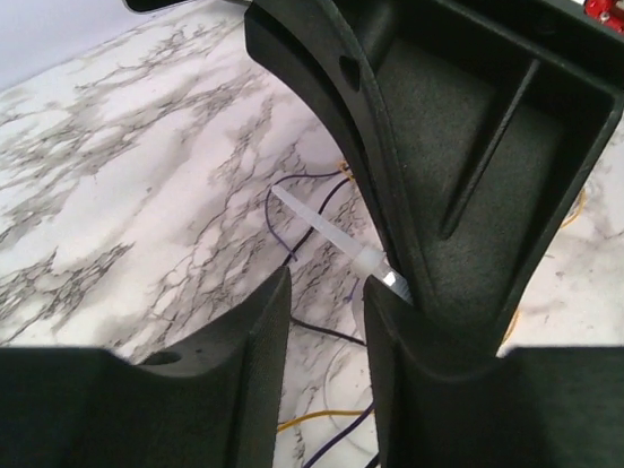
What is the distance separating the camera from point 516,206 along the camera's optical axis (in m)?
0.111

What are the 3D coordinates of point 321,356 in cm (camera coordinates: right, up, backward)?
(0.6, -6.7, -24.5)

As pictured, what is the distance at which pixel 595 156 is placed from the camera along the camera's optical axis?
0.337 feet

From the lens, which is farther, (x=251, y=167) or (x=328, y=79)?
(x=251, y=167)

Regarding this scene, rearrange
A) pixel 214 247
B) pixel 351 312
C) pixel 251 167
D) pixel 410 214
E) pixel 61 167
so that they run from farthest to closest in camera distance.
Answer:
1. pixel 61 167
2. pixel 251 167
3. pixel 214 247
4. pixel 351 312
5. pixel 410 214

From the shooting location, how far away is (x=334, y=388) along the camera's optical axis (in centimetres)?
23.3

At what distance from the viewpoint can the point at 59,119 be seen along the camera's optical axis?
44.3cm

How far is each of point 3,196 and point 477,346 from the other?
1.319 feet

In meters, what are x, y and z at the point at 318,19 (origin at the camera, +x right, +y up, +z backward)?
(0.002, 0.052, -0.105)

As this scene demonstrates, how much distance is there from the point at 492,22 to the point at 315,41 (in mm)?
43

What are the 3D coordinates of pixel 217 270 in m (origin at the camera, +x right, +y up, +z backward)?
(-0.061, -0.024, -0.294)

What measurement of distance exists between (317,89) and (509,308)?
8.0cm

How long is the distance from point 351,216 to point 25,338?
21.9cm

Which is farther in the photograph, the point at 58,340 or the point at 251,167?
the point at 251,167

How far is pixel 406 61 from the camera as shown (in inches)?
4.49

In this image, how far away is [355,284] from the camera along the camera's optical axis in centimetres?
27.3

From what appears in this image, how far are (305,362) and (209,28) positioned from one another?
1.495 ft

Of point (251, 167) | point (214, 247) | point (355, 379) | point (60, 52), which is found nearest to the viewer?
point (355, 379)

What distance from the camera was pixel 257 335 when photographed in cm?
9.0

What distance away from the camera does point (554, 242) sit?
274 mm

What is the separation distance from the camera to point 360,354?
24.3 centimetres

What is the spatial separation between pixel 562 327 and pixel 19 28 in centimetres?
63.0

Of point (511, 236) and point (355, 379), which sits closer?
point (511, 236)
